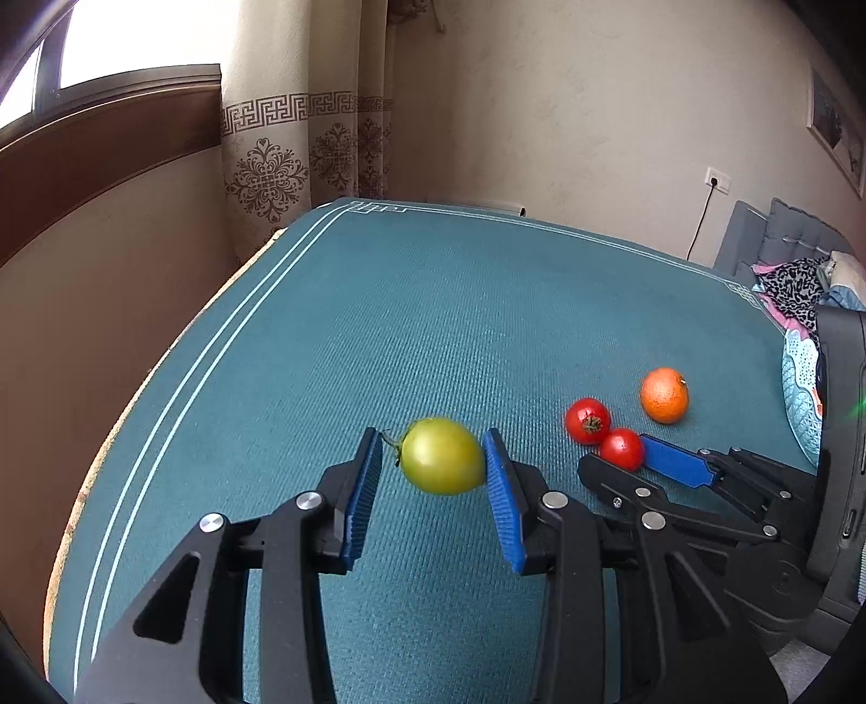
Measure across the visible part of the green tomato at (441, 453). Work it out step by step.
Physical span ≈ 2.7 cm
Edge pixels: (441, 417), (441, 494)
Span in the image = 494 - 417 = 77 px
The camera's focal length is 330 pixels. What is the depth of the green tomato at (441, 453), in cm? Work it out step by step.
Depth = focal length × physical span / span in the image = 330 × 2.7 / 77 = 11.6 cm
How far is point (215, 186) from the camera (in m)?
0.420
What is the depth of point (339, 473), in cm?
9.3
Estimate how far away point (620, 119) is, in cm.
95.2
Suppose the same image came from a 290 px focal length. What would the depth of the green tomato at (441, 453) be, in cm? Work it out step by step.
Depth = focal length × physical span / span in the image = 290 × 2.7 / 77 = 10.2 cm
